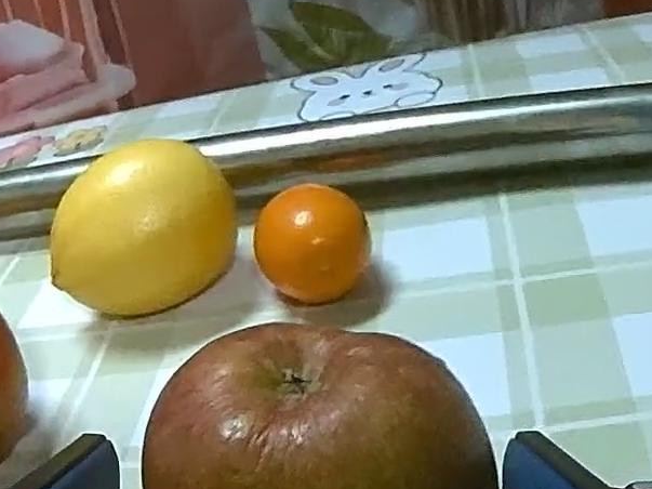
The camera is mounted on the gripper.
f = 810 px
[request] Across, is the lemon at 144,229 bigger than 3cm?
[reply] yes
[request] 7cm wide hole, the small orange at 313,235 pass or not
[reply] yes
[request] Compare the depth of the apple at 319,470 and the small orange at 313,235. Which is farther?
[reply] Looks like the small orange.
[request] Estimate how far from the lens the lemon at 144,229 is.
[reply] 24.4cm or so.
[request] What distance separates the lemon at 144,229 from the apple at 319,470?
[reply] Around 14.7cm, point to point.
